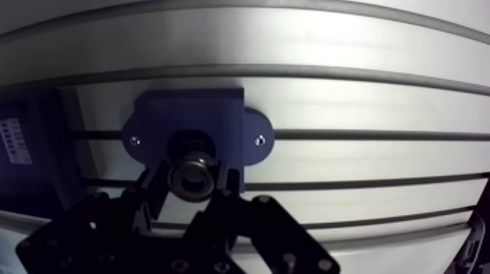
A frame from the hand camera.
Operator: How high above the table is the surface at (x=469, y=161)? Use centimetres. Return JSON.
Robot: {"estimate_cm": 0.0}
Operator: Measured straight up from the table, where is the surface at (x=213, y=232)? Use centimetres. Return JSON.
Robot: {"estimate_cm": 12.1}
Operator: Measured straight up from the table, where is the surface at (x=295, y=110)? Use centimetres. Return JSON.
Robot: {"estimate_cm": 0.0}
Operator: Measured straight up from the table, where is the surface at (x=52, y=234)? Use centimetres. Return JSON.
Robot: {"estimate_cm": 13.0}
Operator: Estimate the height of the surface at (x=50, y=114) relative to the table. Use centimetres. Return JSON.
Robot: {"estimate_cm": 1.6}
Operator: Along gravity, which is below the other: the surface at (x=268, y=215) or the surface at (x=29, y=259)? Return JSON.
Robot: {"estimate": "surface at (x=268, y=215)"}
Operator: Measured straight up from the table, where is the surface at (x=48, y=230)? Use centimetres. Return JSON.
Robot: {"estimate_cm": 12.9}
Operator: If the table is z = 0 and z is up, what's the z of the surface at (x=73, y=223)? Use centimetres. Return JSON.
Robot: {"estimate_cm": 12.0}
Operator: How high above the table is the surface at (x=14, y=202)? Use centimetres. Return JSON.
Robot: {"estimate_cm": 1.8}
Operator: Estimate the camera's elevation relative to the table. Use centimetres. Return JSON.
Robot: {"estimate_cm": 19.5}
